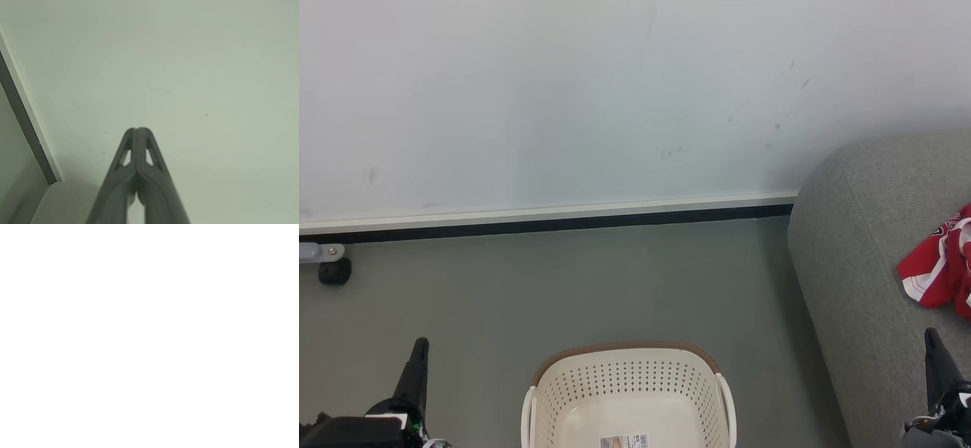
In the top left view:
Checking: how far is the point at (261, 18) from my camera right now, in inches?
Depth: 23.0 inches.

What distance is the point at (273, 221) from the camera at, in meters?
That's 0.882 meters.

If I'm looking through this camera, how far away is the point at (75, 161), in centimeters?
Approximately 81.4 centimeters.

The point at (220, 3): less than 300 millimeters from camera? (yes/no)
no

